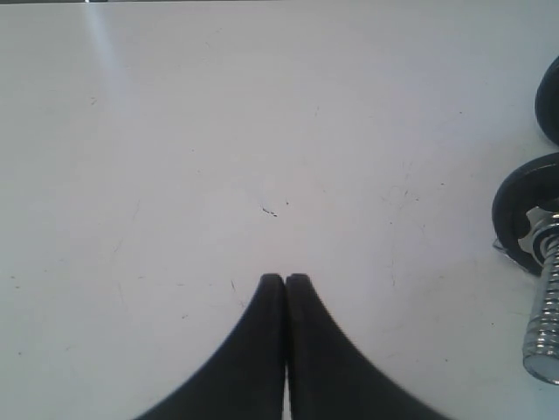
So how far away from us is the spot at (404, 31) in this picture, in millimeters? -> 564
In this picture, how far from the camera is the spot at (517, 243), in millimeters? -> 263
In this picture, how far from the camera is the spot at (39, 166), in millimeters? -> 369
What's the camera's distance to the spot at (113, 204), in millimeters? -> 332
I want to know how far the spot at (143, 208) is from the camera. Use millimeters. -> 327
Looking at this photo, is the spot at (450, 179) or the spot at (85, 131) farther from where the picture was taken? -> spot at (85, 131)
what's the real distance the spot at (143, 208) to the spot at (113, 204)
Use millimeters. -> 25
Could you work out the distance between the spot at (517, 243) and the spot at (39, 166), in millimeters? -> 367
